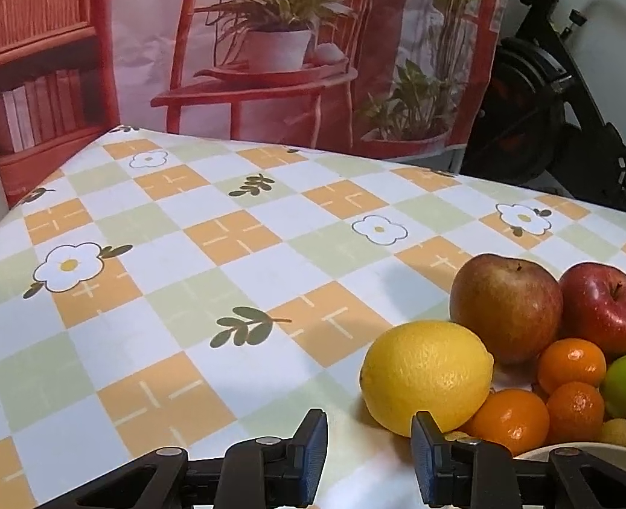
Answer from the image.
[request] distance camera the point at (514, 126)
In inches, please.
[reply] The camera is 49.7 in from the point at (514, 126).
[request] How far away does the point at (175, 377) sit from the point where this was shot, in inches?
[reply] I'd estimate 9.0 in.
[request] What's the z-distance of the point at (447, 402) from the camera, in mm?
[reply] 180 mm, roughly.
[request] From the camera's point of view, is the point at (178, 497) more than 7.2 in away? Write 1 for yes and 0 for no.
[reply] 0
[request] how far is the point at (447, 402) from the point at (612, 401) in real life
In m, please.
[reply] Just about 0.114 m.
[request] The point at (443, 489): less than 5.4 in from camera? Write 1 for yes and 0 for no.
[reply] 1
